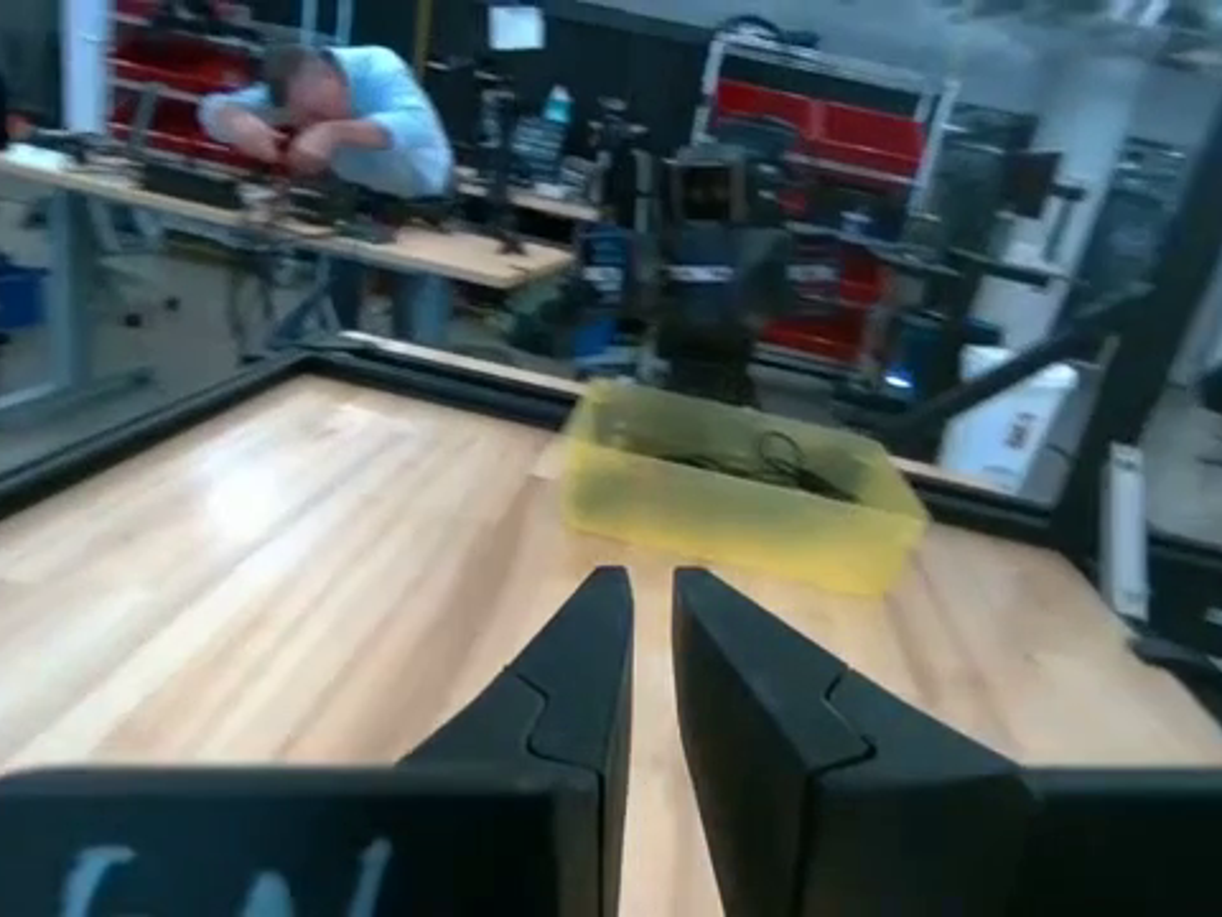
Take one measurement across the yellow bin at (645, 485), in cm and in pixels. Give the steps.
Physical size: about 24.4 cm
Opposite edges: (567, 447), (922, 529)
Apparent size = sqrt((922 - 567)^2 + (529 - 447)^2) = 364 px
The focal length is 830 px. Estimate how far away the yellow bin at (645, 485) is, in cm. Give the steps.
Depth = focal length * physical size / apparent size = 830 * 24.4 / 364 = 55.6 cm
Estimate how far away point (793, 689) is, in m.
0.071
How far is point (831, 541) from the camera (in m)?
0.559
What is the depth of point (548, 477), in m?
0.671
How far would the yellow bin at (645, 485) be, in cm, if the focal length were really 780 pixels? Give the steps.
Depth = focal length * physical size / apparent size = 780 * 24.4 / 364 = 52.3 cm
